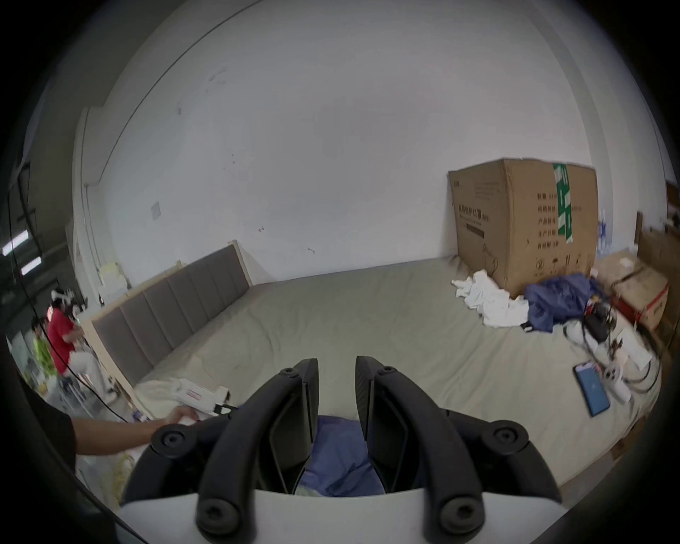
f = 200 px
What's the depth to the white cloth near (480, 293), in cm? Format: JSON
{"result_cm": 60}

